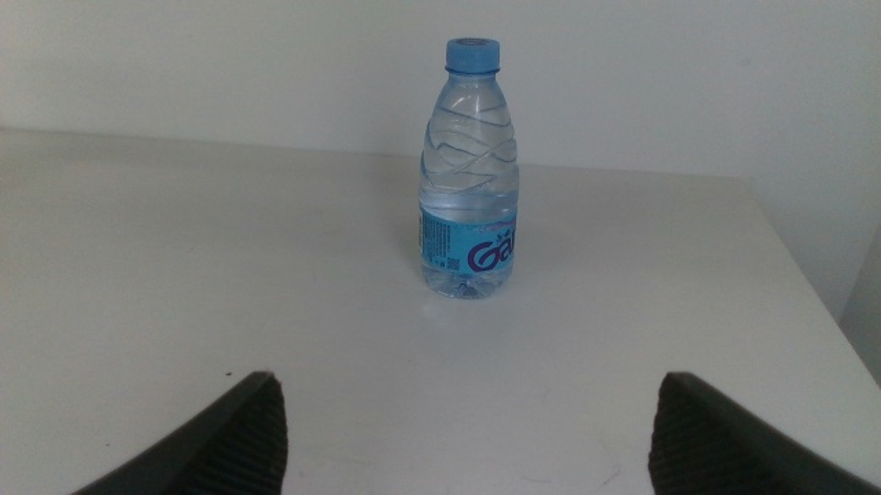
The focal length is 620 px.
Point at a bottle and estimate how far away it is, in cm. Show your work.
Location: (470, 184)
Edges: (469, 39), (469, 297)
Apparent span = 297 - 39 = 258 px
Real span ~ 16.6 cm
Depth = focal length * real span / apparent span = 620 * 16.6 / 258 = 39.9 cm
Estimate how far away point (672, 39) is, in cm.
56.1
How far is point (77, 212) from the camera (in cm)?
52.4
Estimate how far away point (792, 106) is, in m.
0.578
